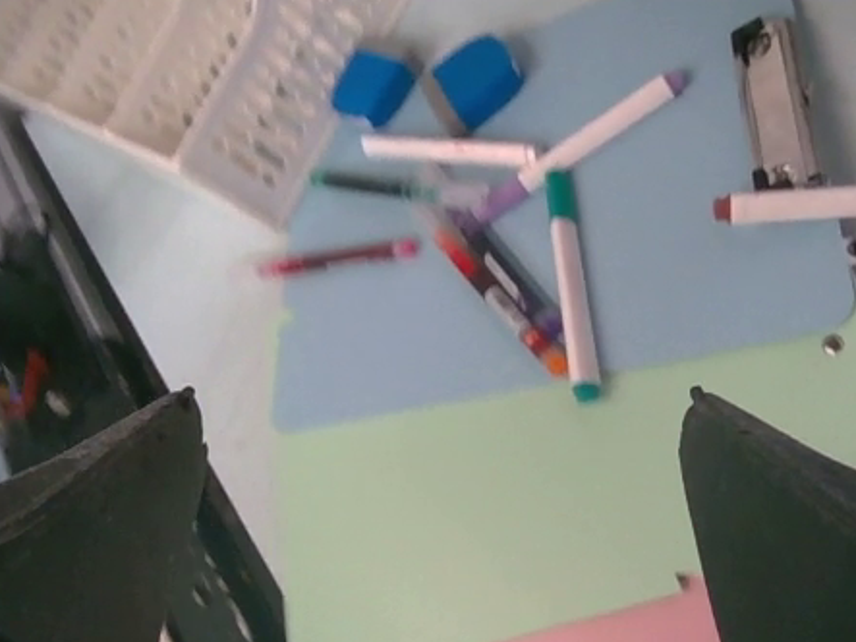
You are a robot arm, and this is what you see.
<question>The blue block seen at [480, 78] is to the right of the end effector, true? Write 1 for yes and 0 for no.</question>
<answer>1</answer>
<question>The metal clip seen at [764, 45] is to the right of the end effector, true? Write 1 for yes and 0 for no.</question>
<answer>1</answer>
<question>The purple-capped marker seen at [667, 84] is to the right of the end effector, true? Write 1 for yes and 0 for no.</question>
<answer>1</answer>
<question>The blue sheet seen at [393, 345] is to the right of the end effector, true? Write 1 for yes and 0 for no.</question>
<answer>0</answer>
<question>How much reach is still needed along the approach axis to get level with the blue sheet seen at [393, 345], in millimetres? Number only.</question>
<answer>187</answer>
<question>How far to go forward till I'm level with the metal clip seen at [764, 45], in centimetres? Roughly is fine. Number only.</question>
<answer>26</answer>
